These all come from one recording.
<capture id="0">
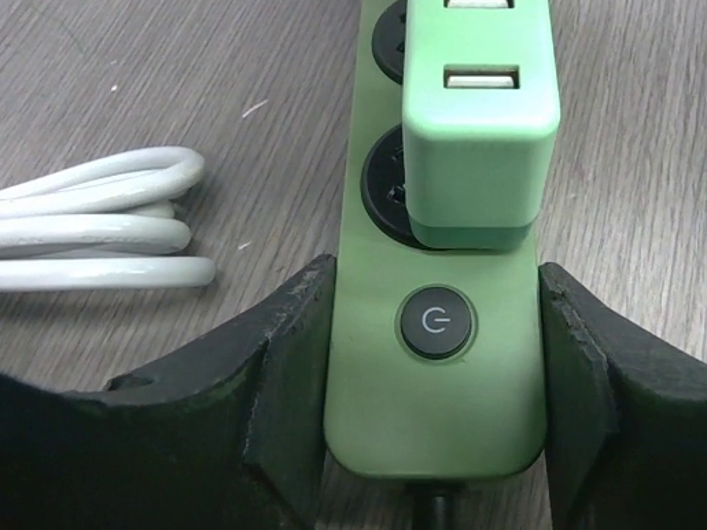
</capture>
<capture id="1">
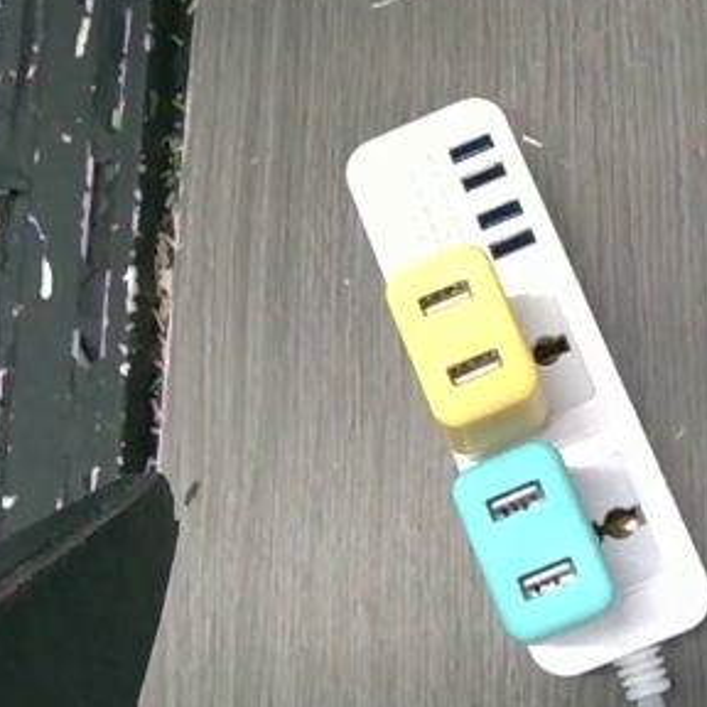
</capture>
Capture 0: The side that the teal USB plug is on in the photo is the right.
